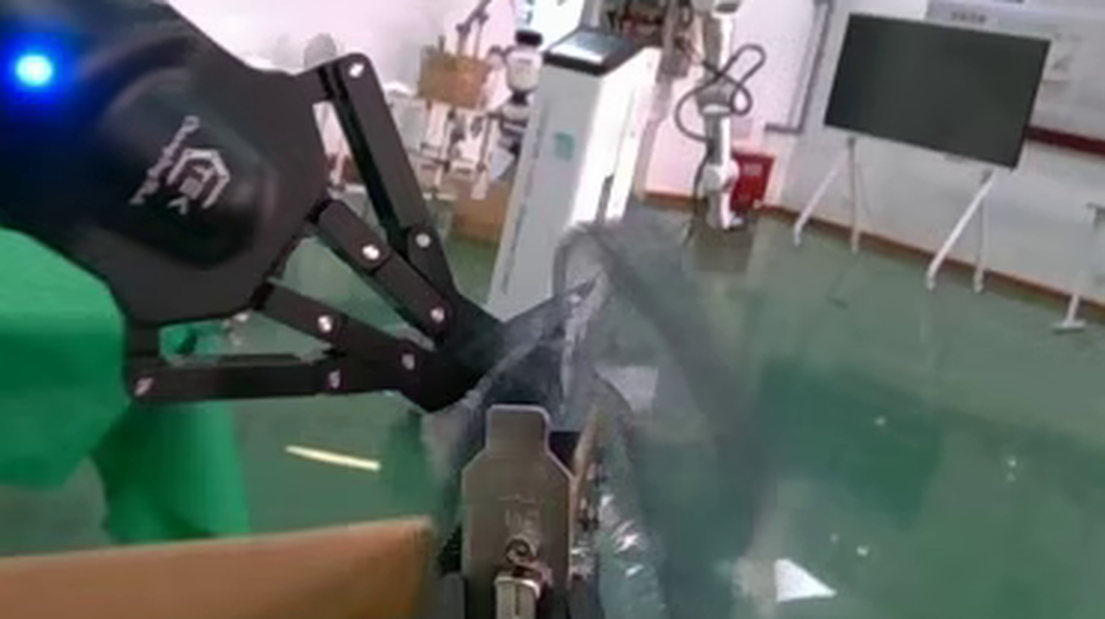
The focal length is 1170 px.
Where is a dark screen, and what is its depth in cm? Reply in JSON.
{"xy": [927, 93], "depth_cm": 693.2}
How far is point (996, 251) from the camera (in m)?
6.89
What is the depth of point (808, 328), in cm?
512.8
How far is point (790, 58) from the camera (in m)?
7.96
